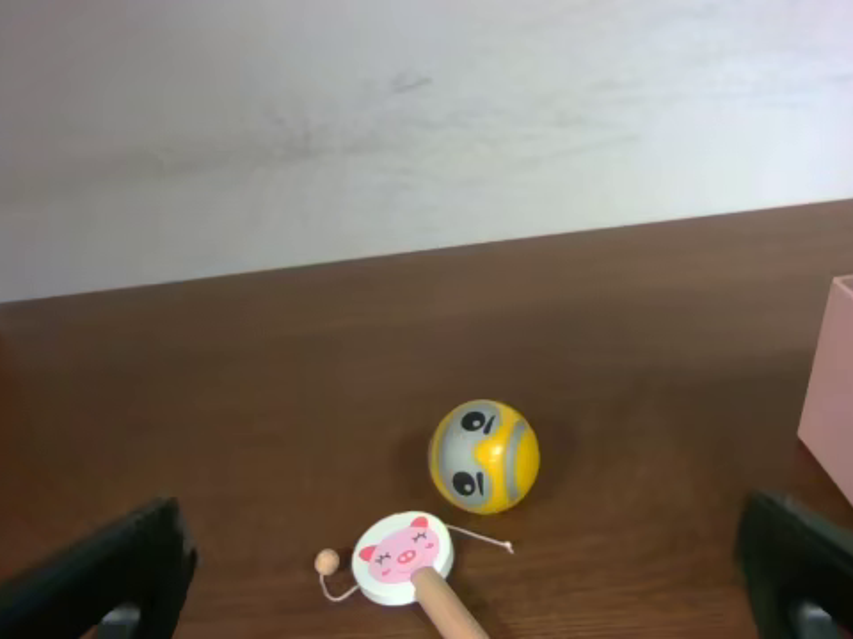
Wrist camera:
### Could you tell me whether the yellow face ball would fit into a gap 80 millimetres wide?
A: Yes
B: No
A

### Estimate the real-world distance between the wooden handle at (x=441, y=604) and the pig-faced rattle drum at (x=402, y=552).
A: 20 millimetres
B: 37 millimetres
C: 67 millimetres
B

